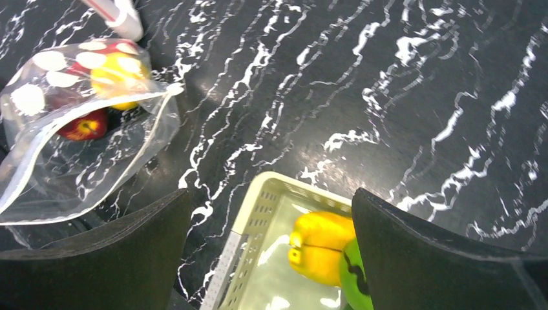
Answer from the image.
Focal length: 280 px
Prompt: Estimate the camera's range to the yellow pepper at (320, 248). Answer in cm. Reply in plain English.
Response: The yellow pepper at (320, 248) has a depth from the camera of 27.3 centimetres.

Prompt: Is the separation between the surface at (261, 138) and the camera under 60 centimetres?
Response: yes

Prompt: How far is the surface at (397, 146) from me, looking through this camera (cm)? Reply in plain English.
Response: From the viewpoint of this photo, the surface at (397, 146) is 32.7 centimetres away.

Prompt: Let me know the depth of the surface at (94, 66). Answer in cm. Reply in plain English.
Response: Measured from the camera, the surface at (94, 66) is 32.0 centimetres away.

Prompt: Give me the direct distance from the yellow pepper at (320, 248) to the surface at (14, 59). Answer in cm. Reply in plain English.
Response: The real-world distance between the yellow pepper at (320, 248) and the surface at (14, 59) is approximately 60.5 centimetres.

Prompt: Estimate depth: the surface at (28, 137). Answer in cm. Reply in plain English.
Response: In camera coordinates, the surface at (28, 137) has a depth of 25.6 centimetres.

